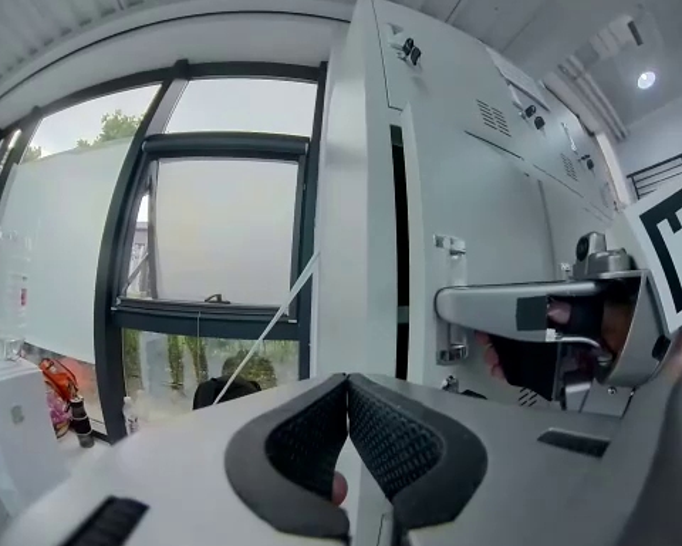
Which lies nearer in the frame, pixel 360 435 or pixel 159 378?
pixel 360 435

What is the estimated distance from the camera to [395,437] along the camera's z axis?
0.07m

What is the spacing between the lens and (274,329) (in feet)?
2.69

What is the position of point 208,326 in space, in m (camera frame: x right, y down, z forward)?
(-0.528, 0.213, 0.764)

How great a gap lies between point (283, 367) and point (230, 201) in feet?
2.78

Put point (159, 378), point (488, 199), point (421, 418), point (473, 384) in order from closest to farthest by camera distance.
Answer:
point (421, 418) → point (473, 384) → point (488, 199) → point (159, 378)

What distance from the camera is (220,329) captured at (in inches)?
30.51

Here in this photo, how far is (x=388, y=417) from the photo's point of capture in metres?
0.07

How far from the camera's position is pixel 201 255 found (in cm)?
93.9

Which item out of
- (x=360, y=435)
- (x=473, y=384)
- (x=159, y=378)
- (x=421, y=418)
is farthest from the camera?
(x=159, y=378)

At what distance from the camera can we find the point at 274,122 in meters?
0.99

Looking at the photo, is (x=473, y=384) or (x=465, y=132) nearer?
(x=473, y=384)

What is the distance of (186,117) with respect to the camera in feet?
2.94

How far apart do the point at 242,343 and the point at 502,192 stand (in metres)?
1.02

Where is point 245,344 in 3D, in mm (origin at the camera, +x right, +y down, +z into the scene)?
(-429, 322, 891)

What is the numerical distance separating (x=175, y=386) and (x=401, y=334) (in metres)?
1.20

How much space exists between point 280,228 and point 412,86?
863 millimetres

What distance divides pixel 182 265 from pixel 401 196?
1106mm

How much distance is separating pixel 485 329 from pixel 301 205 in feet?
2.94

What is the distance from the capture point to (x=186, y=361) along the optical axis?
0.86 meters

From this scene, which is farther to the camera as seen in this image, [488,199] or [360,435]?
[488,199]

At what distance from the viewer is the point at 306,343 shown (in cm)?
81.7

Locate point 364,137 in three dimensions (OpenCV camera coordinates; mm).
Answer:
(25, -149, 211)
